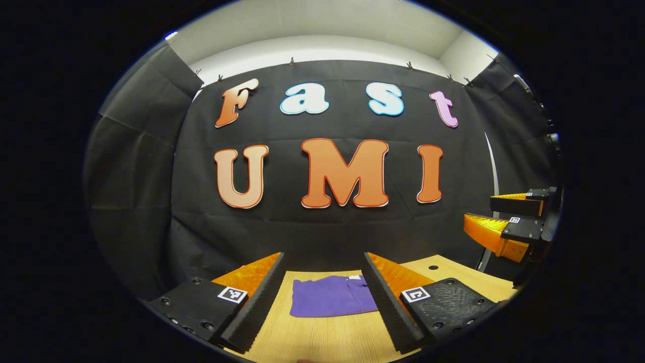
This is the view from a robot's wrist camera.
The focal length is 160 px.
Query: What's the depth to the purple garment located at (330, 296)?
1: 24.1 cm
2: 41.8 cm
3: 8.0 cm
4: 13.9 cm
Result: 2
Query: i need the depth for point (236, 154)
1: 110.2 cm
2: 69.3 cm
3: 43.5 cm
4: 27.4 cm
Result: 2
Query: Please verify whether the lens is less than 180 cm from point (273, 81).
1: Yes
2: No
Result: 1
Query: depth of point (207, 138)
1: 111.2 cm
2: 45.1 cm
3: 70.9 cm
4: 174.6 cm
Result: 3
Query: From this vantage point, how far off is point (409, 224)?
1: 261.4 cm
2: 65.9 cm
3: 33.1 cm
4: 131.2 cm
Result: 2
Query: At what distance from the camera does point (214, 143) appear?
1: 137.4 cm
2: 266.7 cm
3: 70.8 cm
Result: 3
Query: What's the 3D distance the purple garment located at (330, 296) to point (214, 143)?
1: 95.4 cm
2: 47.1 cm
3: 23.3 cm
Result: 1
